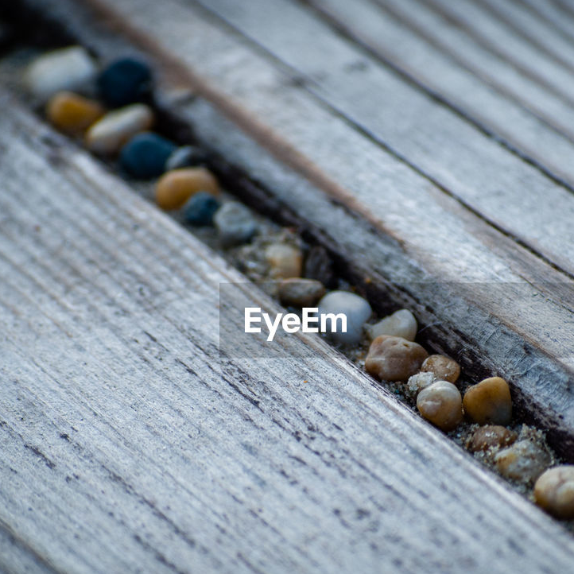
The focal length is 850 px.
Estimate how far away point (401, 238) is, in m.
0.132
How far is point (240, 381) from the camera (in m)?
0.118
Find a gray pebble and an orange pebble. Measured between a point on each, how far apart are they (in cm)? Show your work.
Gray pebble: at (60, 73), depth: about 15.5 cm
Orange pebble: at (184, 186), depth: about 14.1 cm
Offset in the image plane: about 3.4 cm
Depth offset = 15.5 - 14.1 = 1.4 cm
Total distance = sqrt(offset in the image plane^2 + depth offset^2) = sqrt(3.4^2 + 1.4^2) = 3.7 cm
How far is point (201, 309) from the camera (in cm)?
12.5
